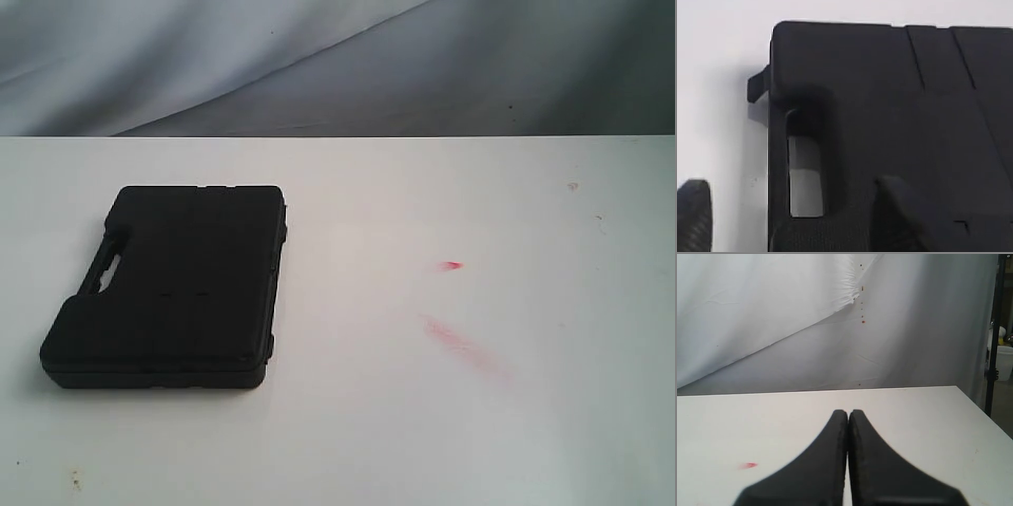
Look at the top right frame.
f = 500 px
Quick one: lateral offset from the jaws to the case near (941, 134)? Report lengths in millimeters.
103 mm to the right

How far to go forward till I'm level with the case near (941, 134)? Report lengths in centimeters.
21.0 cm

